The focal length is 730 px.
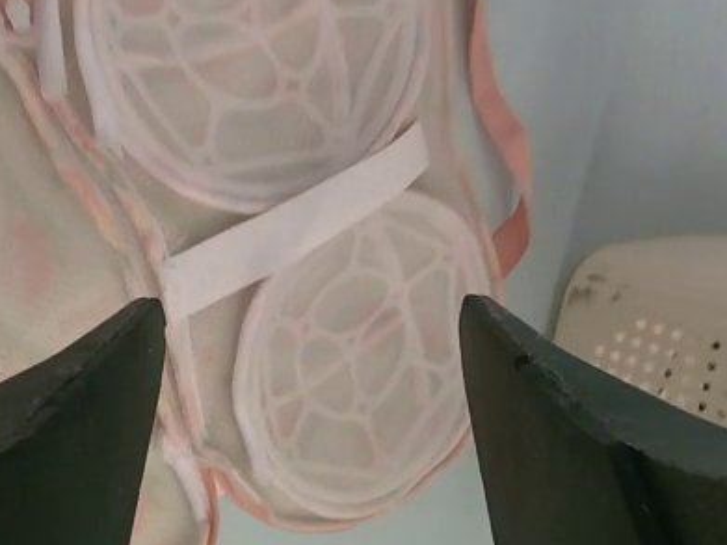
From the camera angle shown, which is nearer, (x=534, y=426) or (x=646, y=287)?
(x=534, y=426)

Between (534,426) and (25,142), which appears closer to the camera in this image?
(534,426)

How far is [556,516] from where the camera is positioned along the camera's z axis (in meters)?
0.096

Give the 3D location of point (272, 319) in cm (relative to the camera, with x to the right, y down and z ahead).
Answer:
(-4.0, 1.9, 31.8)

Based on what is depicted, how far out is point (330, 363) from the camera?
344mm

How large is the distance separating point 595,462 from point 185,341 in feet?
0.755

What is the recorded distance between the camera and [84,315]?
0.267m

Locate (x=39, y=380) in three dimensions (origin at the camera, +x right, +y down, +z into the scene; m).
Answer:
(-0.044, 0.015, 0.097)

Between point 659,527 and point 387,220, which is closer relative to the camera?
point 659,527

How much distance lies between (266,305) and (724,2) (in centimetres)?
39.2

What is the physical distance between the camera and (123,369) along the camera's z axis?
117mm

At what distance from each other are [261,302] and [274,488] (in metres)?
0.083

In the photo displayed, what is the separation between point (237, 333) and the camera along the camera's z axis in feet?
1.016

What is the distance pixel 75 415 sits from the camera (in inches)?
3.70

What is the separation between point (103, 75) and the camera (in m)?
0.234

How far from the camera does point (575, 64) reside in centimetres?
41.0

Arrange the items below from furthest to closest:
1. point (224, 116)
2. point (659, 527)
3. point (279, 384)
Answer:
point (279, 384), point (224, 116), point (659, 527)

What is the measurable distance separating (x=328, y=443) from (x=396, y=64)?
180 millimetres

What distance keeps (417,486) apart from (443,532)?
2.70 inches

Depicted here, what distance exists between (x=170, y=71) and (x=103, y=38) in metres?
0.033

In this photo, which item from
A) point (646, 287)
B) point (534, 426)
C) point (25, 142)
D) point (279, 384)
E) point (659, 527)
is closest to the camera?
point (659, 527)

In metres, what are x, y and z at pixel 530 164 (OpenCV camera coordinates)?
(0.093, -0.061, 0.406)

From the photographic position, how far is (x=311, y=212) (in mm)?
304
